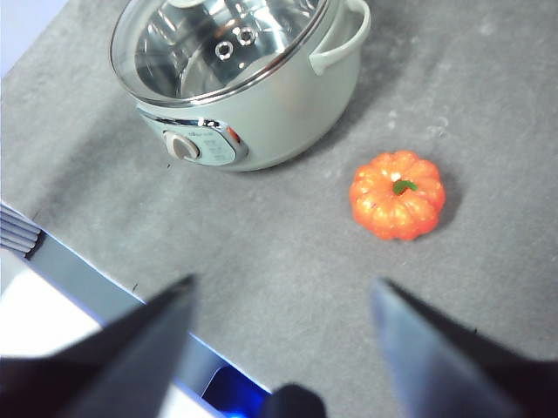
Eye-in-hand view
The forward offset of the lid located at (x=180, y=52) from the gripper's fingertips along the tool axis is 40.7 centimeters.
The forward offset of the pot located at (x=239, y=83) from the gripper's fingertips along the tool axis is 22.6 centimeters.
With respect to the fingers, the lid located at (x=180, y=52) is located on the left.
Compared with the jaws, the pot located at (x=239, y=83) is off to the left.
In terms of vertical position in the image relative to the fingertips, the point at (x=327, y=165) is further up.
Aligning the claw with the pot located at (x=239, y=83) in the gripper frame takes 3.8 centimeters to the left and 5.1 centimeters up.
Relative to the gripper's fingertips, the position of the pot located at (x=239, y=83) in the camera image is higher.
